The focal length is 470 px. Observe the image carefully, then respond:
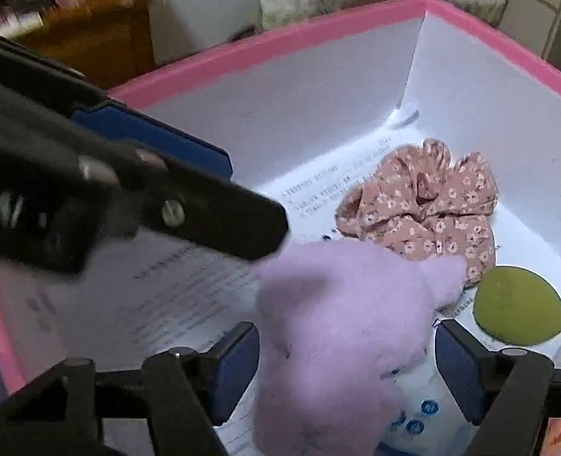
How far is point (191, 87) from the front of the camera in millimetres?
217

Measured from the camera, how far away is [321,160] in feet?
1.053

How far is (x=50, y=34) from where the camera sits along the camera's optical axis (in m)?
0.811

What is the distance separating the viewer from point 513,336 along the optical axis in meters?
0.223

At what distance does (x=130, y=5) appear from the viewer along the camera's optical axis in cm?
85.6

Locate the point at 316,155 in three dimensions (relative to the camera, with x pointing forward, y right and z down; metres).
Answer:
(0.316, 0.024, -0.048)

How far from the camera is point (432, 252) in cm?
24.3

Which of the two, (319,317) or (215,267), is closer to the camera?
(319,317)

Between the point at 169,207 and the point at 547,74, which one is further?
the point at 547,74

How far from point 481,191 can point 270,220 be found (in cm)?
18.9

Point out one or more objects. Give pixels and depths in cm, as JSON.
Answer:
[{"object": "pink box", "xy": [549, 76], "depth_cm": 22.6}, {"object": "floral scrunchie", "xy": [424, 203], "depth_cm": 26.8}, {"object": "purple plush toy", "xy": [347, 344], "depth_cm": 17.6}]

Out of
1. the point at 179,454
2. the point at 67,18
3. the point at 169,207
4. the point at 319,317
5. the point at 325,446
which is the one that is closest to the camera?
the point at 179,454

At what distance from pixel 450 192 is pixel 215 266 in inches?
5.50

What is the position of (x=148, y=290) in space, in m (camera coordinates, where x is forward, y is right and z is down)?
(0.256, -0.074, 0.034)

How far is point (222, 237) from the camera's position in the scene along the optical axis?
0.345ft

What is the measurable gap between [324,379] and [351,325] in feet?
0.080

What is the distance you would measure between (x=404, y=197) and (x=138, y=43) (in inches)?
33.72

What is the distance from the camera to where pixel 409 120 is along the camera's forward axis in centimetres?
33.5
